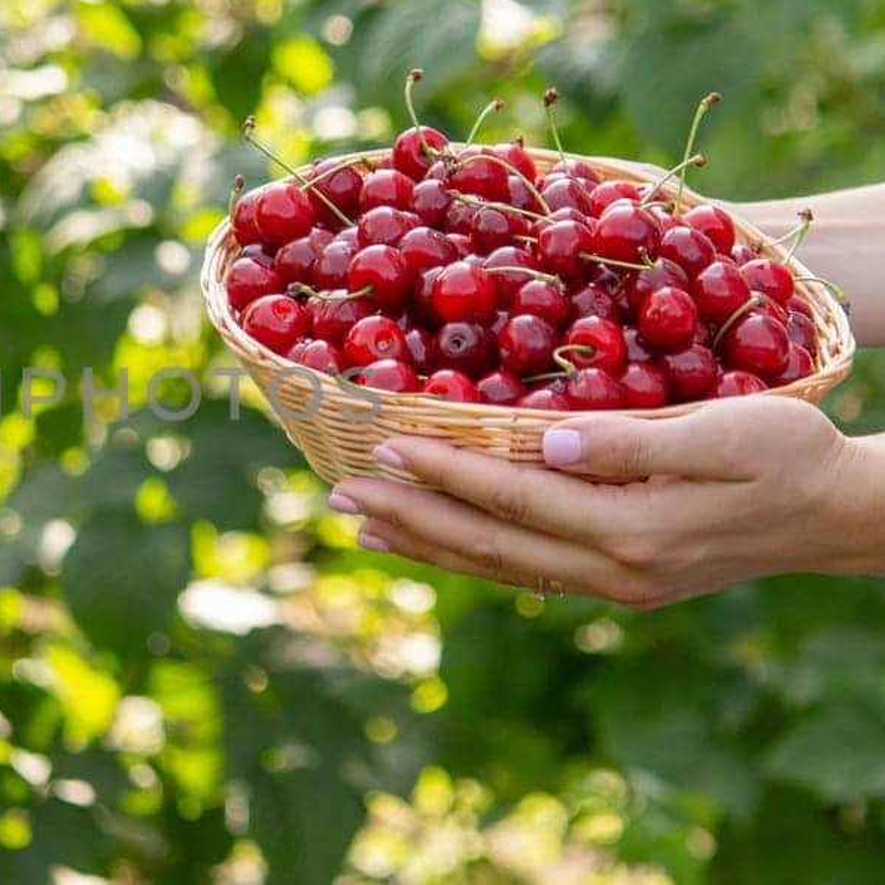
Compute the norm of the vector from the pile of cherries at column 513, row 280 to the woven basket rim at column 492, row 411. Give it in inches. Answer: 3.0
If you measured straight from the surface at column 443, row 453 to the surface at column 751, row 294 with a ruler, what would you get? Give it in inches. Answer: 5.1
In this image, is the pile of cherries over 60in away from the camera? Write 1 for yes and 0 for no. Answer: 0
